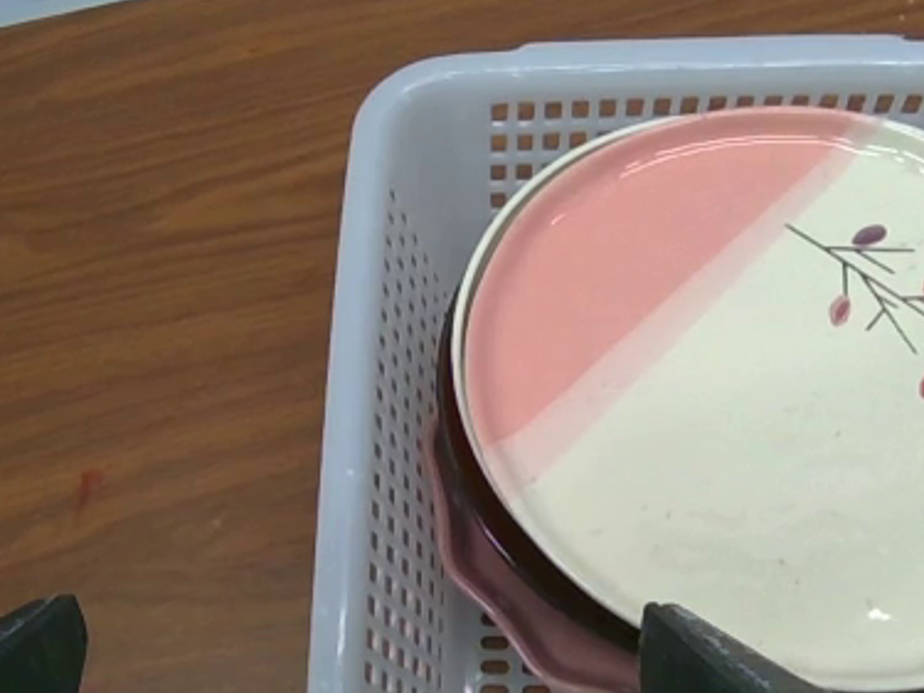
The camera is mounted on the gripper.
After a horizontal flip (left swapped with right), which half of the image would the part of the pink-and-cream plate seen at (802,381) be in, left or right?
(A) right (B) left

(B)

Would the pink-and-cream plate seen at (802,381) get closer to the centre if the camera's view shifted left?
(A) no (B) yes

(A)

